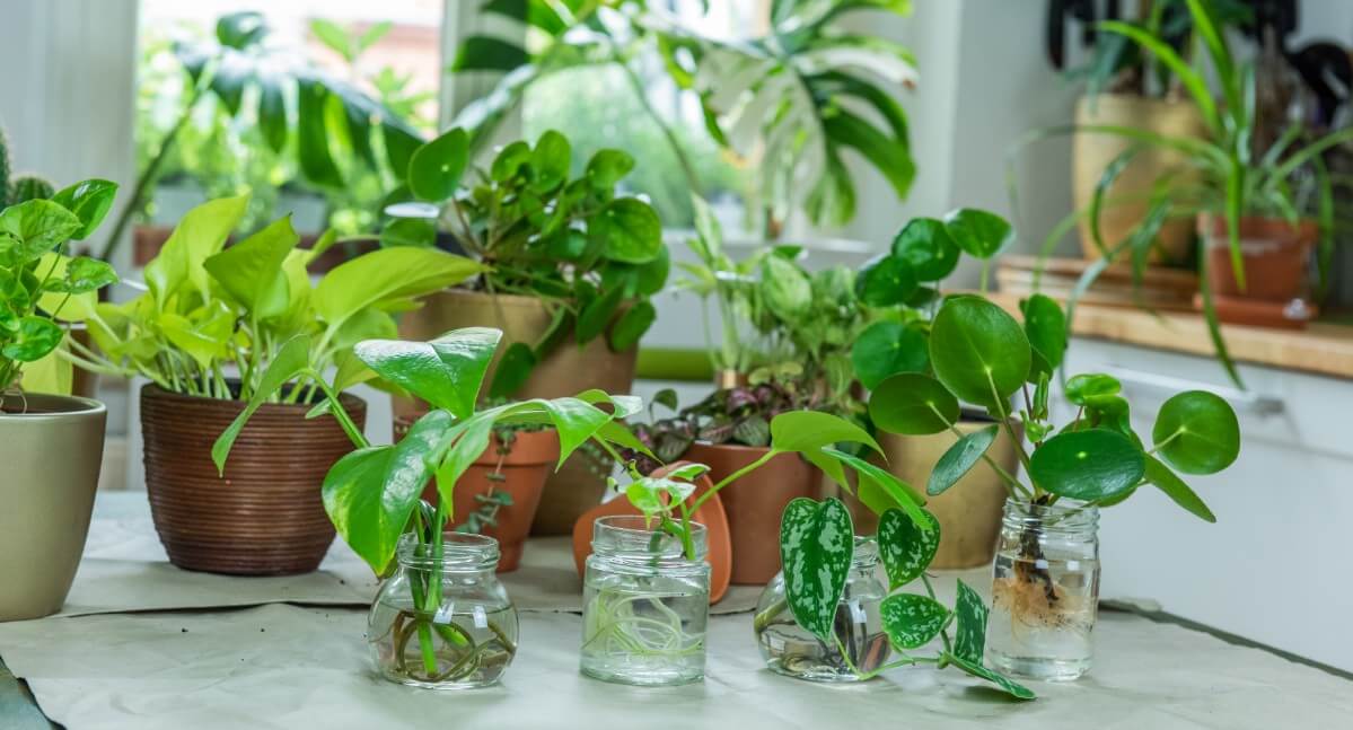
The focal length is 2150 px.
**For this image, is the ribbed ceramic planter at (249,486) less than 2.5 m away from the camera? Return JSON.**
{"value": true}

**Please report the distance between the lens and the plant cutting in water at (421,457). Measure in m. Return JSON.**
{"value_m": 1.25}

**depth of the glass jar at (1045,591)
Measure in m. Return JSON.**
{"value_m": 1.45}

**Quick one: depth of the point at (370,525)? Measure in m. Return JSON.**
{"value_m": 1.24}

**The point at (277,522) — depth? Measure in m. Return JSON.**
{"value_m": 1.60}

